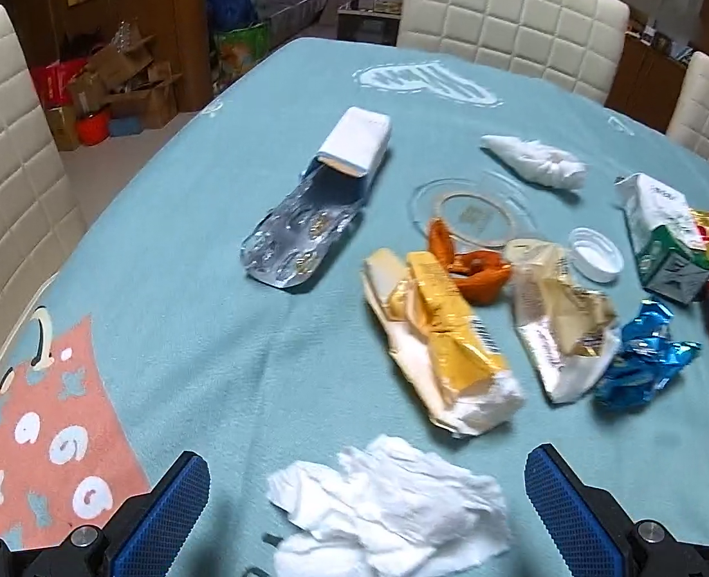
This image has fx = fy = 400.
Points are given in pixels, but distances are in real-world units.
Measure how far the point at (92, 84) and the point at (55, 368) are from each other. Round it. about 88 inches
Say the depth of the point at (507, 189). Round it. about 11 inches
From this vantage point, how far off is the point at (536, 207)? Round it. about 10 inches
